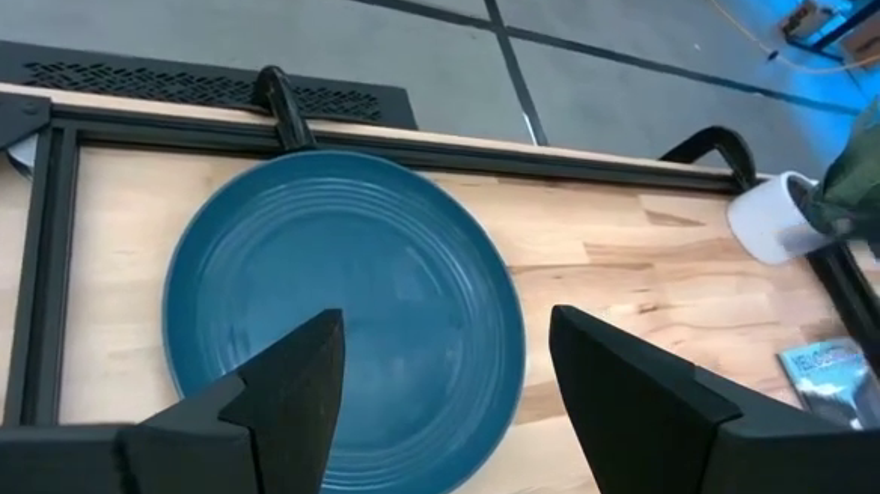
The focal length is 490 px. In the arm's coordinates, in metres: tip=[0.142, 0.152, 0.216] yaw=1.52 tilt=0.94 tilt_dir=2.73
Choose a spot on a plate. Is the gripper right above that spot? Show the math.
Plate: at (329, 231)
Where the gripper would land: (257, 447)
Gap right in the picture ≈ 0.032 m
Gap up in the picture ≈ 0.156 m
Picture right, in the arm's axes = (cos(yaw), sin(yaw)) = (cos(1.52), sin(1.52)) = (0.051, 0.999)
Picture up, in the arm's axes = (-sin(yaw), cos(yaw)) = (-0.999, 0.051)
Move = gap right × picture right + gap up × picture up = 0.032 × (0.051, 0.999) + 0.156 × (-0.999, 0.051) = (-0.154, 0.040) m
Target = tip + move = (0.142, 0.152) + (-0.154, 0.040) = (-0.012, 0.192) m
Length of the move = √((-0.154)² + 0.040²) = 0.159 m
Lined up (within 0.02 m)? 0.159 ≥ 0.02, so no
